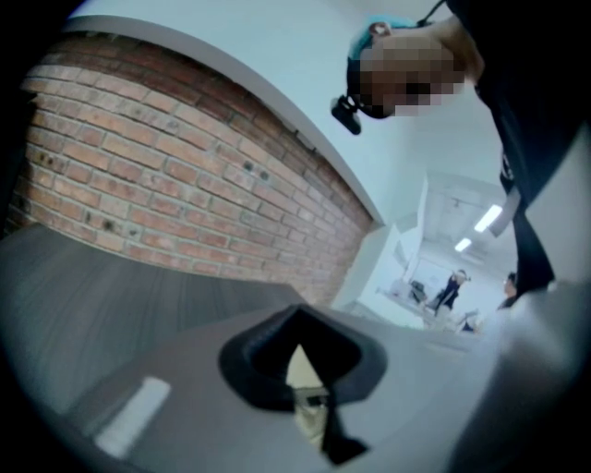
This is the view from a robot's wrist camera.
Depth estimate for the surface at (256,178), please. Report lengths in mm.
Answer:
480
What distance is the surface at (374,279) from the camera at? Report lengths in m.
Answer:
1.160
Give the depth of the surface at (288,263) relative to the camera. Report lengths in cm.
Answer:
71.5
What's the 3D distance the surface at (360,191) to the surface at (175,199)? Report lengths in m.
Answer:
0.864
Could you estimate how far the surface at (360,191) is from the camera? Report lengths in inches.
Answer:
29.4
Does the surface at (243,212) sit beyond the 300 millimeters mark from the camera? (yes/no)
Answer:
Yes
